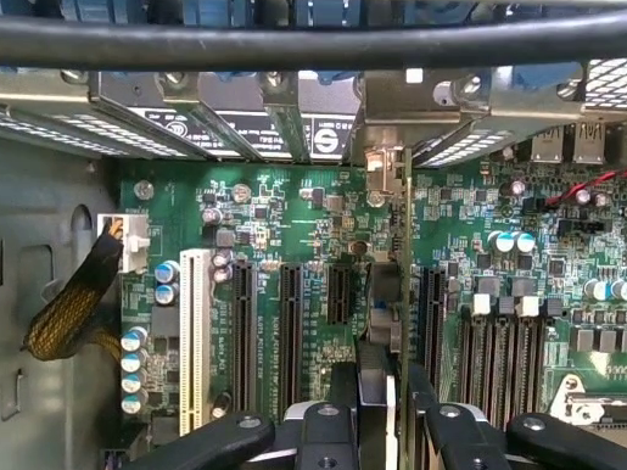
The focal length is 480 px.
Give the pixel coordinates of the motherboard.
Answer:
(526,272)

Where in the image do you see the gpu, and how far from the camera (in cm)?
(380,385), 13.0 cm

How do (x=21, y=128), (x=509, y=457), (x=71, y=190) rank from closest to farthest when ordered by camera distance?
1. (x=509, y=457)
2. (x=21, y=128)
3. (x=71, y=190)

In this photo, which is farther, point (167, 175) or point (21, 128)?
point (167, 175)

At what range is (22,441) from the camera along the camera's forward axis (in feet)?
0.526

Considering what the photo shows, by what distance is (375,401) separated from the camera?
12.1 cm

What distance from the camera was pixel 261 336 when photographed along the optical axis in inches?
8.37

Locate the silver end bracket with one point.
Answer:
(380, 156)

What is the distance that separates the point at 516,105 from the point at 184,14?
67 mm

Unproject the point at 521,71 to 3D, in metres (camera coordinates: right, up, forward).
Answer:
(0.040, 0.031, 0.090)

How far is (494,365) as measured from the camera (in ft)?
0.683

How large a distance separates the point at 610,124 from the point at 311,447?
0.177 meters

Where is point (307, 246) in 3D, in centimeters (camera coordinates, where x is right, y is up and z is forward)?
(-0.2, -0.5, 21.2)

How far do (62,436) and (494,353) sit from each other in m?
0.180

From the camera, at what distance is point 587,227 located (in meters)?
0.201

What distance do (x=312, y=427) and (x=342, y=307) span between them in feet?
0.344

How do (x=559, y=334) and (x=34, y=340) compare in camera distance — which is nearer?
(x=34, y=340)

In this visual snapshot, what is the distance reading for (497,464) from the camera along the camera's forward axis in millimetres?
83

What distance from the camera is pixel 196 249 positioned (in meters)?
0.212

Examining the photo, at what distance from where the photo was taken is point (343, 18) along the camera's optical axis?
7.5 centimetres
